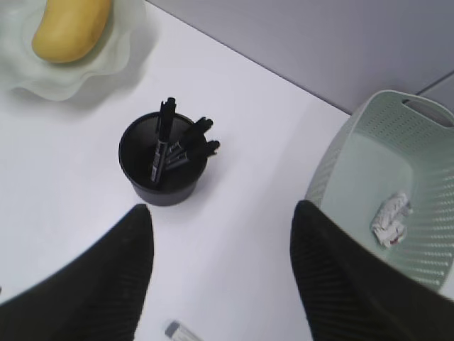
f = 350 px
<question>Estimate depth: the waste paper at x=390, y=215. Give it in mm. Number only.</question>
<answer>432</answer>
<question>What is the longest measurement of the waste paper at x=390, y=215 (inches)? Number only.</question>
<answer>2.8</answer>
